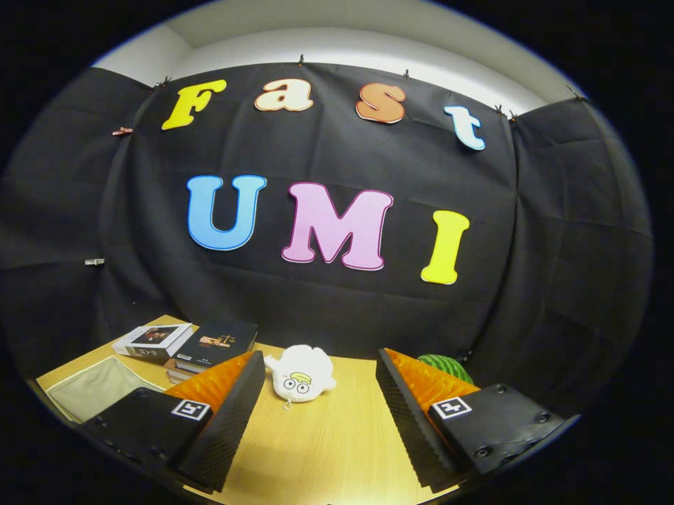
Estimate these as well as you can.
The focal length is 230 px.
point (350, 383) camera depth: 555mm
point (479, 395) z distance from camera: 63mm
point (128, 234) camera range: 730mm
